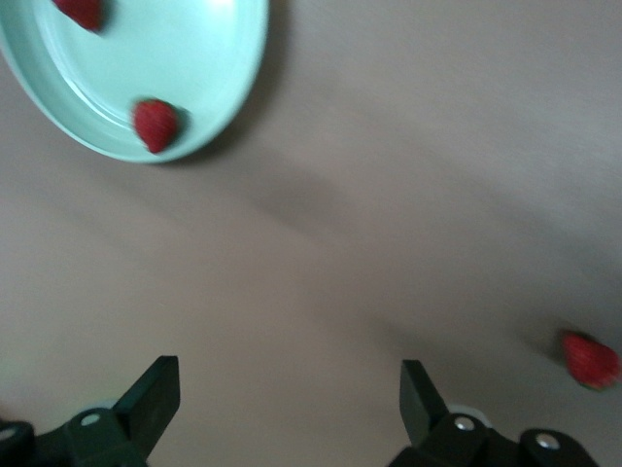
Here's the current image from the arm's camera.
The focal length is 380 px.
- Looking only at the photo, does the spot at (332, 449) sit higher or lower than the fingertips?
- Lower
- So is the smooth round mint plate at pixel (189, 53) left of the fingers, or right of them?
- Left
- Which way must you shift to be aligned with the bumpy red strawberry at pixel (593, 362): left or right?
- Right
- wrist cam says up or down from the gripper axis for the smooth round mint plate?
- Up
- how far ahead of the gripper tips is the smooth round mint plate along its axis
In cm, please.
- Approx. 10.6 centimetres
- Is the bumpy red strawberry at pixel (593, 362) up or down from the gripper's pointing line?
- Down
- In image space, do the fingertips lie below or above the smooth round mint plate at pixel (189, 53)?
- Below
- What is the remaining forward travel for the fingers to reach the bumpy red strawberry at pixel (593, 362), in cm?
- Approx. 8.1 centimetres
